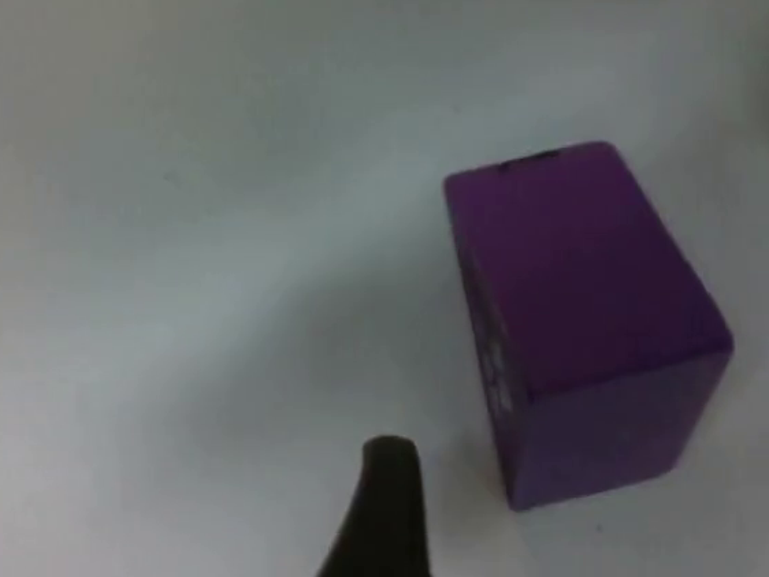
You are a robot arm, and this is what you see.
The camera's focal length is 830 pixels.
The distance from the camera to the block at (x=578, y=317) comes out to 5in.
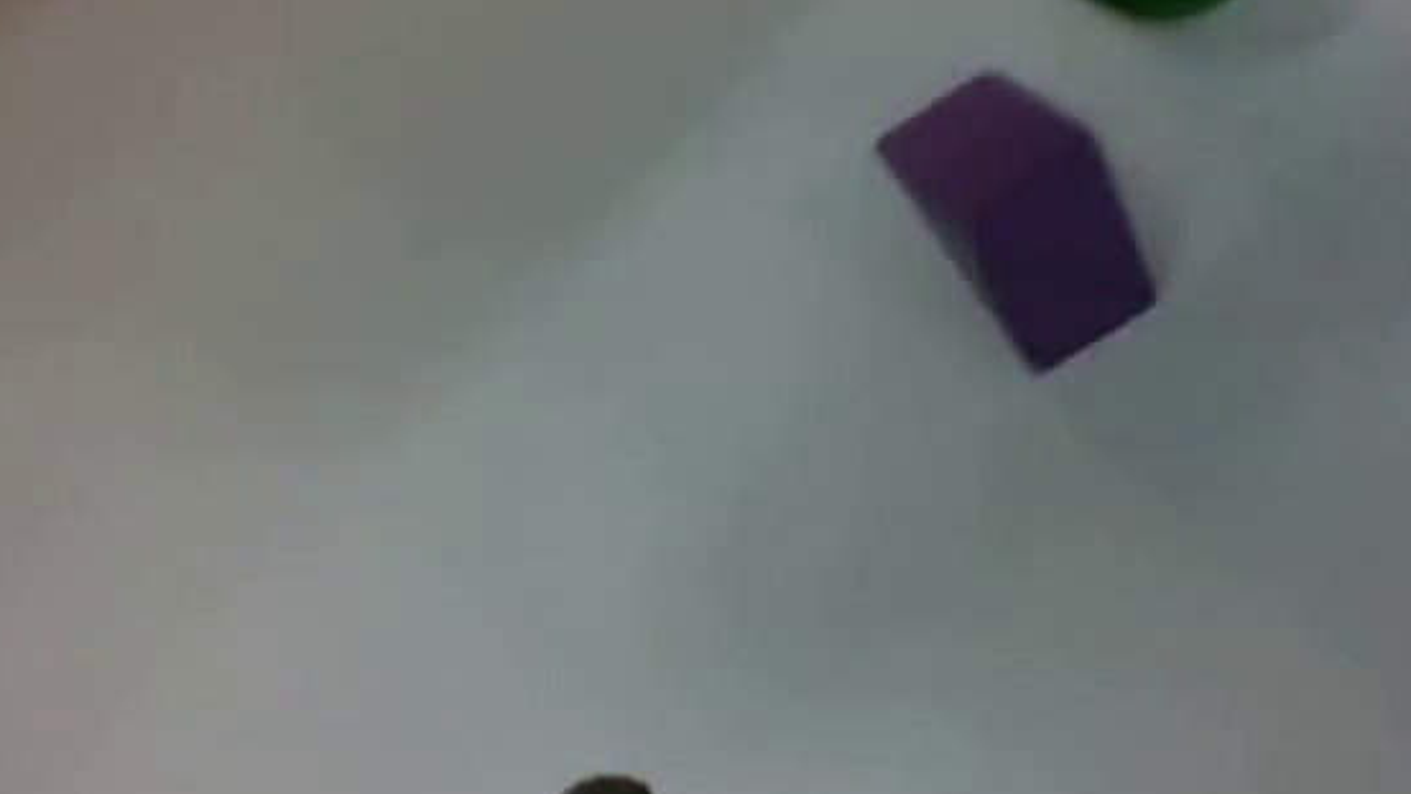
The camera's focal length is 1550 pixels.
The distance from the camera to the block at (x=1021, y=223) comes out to 11in.
